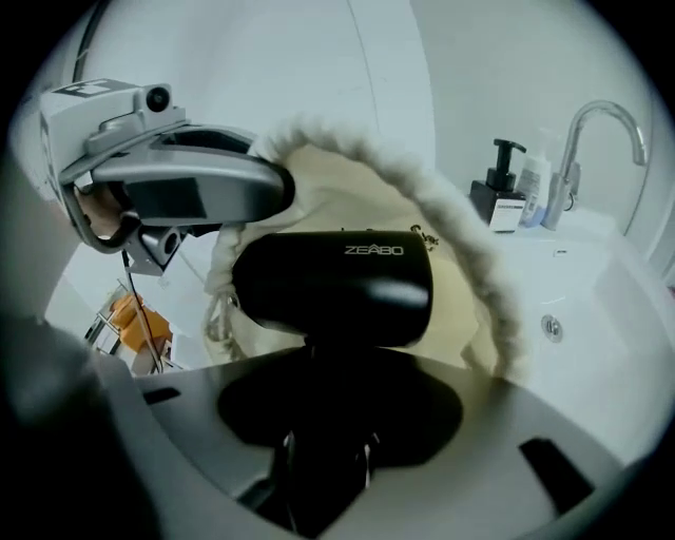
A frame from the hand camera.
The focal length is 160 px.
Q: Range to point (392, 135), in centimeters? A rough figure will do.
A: 22
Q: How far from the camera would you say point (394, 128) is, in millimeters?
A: 208
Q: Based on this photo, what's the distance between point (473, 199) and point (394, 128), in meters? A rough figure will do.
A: 0.18
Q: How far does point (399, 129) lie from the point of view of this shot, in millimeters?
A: 207
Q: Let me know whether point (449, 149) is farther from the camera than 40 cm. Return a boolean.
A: false
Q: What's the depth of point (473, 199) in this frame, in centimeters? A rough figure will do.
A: 21
